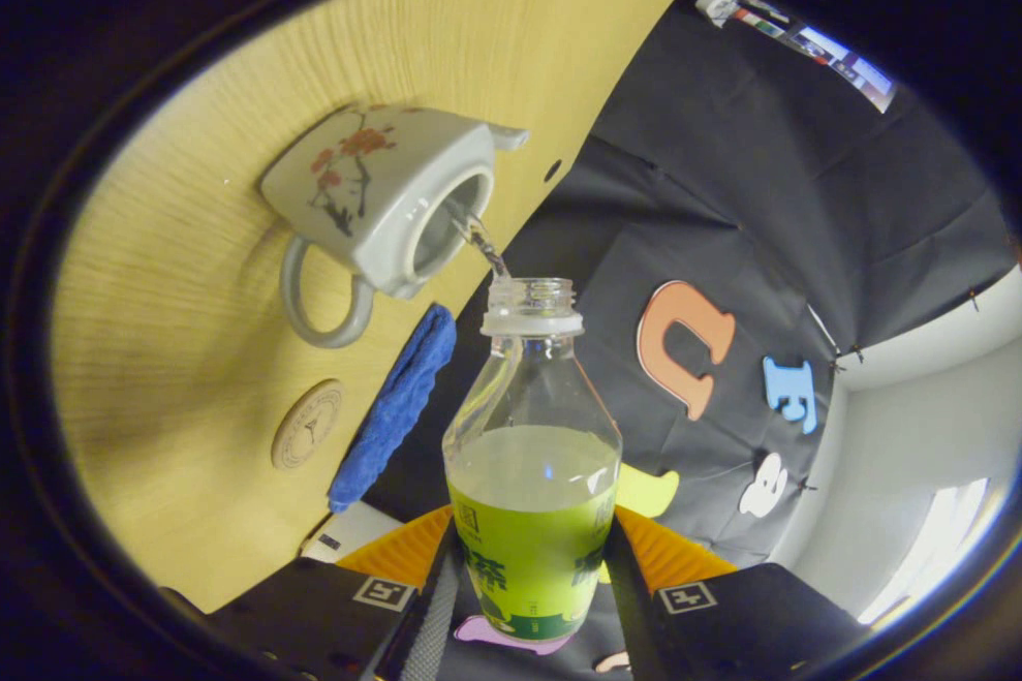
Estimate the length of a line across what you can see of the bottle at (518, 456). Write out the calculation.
True size ≈ 5.5 cm
Endpoints: (442, 446), (618, 470)
Apparent size = √((618 - 442)² + (470 - 446)²) = 178 px
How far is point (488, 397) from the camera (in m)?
0.102
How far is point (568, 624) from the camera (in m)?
0.115
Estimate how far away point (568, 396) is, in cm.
10.0
